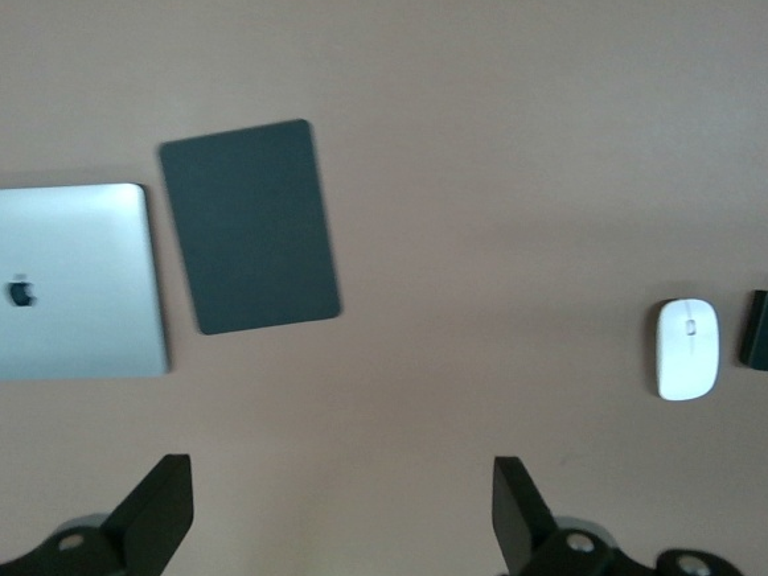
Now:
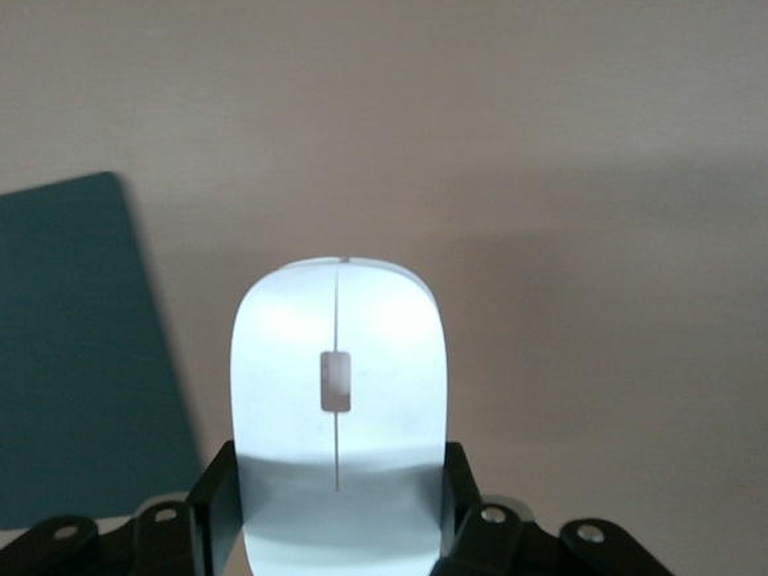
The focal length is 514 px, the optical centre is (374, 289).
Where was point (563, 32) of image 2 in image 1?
[544, 61]
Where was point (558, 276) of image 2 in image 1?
[538, 184]
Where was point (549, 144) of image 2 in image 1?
[536, 116]
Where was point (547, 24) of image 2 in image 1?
[537, 56]
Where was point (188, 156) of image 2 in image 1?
[349, 113]
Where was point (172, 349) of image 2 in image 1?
[328, 220]
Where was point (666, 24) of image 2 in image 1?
[593, 60]
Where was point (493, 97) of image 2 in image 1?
[509, 91]
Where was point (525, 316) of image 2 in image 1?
[520, 205]
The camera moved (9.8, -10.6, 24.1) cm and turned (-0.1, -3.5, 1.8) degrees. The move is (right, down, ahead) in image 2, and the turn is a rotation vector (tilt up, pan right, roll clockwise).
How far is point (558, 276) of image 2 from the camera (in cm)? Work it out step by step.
Same point in image 1: (538, 184)
Lens distortion: small
With the camera's turn undone = (538, 184) rotated by (0.1, 3.5, -1.8) degrees = (570, 175)
Parallax in y = 175 - 276 = -101 px
Pixels from centre = 175 - 289 = -114 px
Depth = (focal length × move down - pixels from centre × move ahead) / parallax = (514 × (-10.6) - (-114) × 24.1) / (-101) = (-5448.4 - (-2747.4)) / (-101) = -2701 / (-101) = 26.7 cm
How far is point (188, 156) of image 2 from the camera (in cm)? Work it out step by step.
Same point in image 1: (349, 113)
Lens distortion: small
With the camera's turn undone = (349, 113) rotated by (0.1, 3.5, -1.8) degrees = (375, 113)
Parallax in x = 375 - 188 = 187 px
Pixels from centre = 375 - 374 = 1 px
Depth = (focal length × move right - pixels from centre × move ahead) / parallax = (514 × 9.8 - 1 × 24.1) / 187 = (5037.2 - 24.1) / 187 = 5013.1 / 187 = 26.8 cm
